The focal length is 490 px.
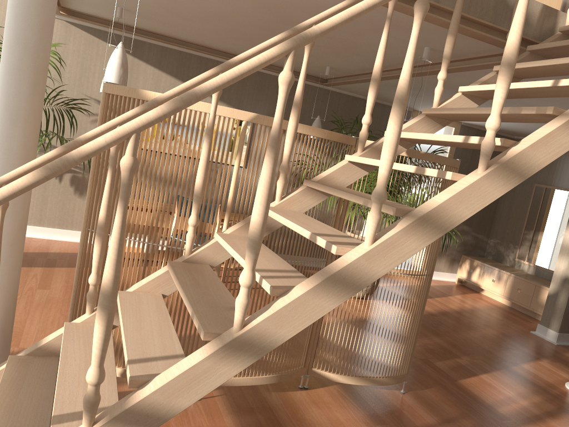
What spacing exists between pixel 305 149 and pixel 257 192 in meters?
4.99

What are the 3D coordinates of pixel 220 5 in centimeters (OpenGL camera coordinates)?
(-49, 161, -383)

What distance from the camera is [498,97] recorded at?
1814mm

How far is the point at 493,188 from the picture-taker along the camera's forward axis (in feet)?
6.10

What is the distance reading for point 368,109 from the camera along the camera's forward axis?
8.76ft

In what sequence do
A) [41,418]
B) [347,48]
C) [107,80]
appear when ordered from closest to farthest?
[41,418]
[107,80]
[347,48]

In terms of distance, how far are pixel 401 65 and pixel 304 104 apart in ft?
6.21

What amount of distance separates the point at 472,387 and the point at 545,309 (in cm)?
240

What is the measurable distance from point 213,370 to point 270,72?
5029 mm

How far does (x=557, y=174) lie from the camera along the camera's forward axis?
692cm

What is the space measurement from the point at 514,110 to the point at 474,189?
58 cm

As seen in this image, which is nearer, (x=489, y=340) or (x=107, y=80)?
(x=107, y=80)

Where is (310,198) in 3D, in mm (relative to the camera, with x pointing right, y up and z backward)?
(141, 79, -2628)

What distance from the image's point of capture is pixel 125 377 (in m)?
2.69

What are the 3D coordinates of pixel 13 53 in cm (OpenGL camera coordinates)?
(-124, 73, -225)

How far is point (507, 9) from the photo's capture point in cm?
302

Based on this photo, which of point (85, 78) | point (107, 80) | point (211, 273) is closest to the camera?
point (211, 273)

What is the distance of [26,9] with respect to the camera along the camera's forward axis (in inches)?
87.9

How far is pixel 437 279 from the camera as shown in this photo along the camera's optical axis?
7.61 metres

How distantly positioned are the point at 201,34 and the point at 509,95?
11.1ft

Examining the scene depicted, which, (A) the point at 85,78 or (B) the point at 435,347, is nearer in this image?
(B) the point at 435,347

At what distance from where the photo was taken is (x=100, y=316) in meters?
1.44

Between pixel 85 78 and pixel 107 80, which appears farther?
pixel 85 78
